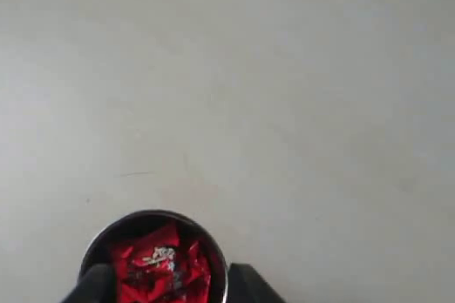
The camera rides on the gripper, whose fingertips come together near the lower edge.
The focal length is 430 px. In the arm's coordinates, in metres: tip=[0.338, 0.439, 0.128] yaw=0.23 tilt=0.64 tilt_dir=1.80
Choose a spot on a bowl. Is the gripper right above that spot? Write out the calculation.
Bowl: at (142, 222)
Where the gripper would land: (169, 298)
Gap right in the image ≈ -0.014 m
Gap up in the image ≈ 0.034 m
Image right, in the arm's axes = (cos(yaw), sin(yaw)) = (cos(0.23), sin(0.23)) = (0.974, 0.228)
Image up, in the arm's axes = (-sin(yaw), cos(yaw)) = (-0.228, 0.974)
Move = gap right · image right + gap up · image up = -0.014 · (0.974, 0.228) + 0.034 · (-0.228, 0.974) = (-0.021, 0.030) m
New position = tip + move = (0.338, 0.439) + (-0.021, 0.030) = (0.317, 0.469) m
Distance to move = √((-0.021)² + 0.030²) = 0.037 m
Lined up (within 0.02 m)? 0.037 ≥ 0.02, so no
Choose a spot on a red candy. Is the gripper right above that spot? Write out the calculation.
Red candy: at (163, 274)
Where the gripper would land: (169, 298)
Gap right in the image ≈ -0.003 m
Gap up in the image ≈ 0.010 m
Image right, in the arm's axes = (cos(yaw), sin(yaw)) = (cos(0.23), sin(0.23)) = (0.974, 0.228)
Image up, in the arm's axes = (-sin(yaw), cos(yaw)) = (-0.228, 0.974)
Move = gap right · image right + gap up · image up = -0.003 · (0.974, 0.228) + 0.010 · (-0.228, 0.974) = (-0.005, 0.009) m
New position = tip + move = (0.338, 0.439) + (-0.005, 0.009) = (0.333, 0.448) m
Distance to move = √((-0.005)² + 0.009²) = 0.010 m
Lined up (within 0.02 m)? 0.010 < 0.02, so yes
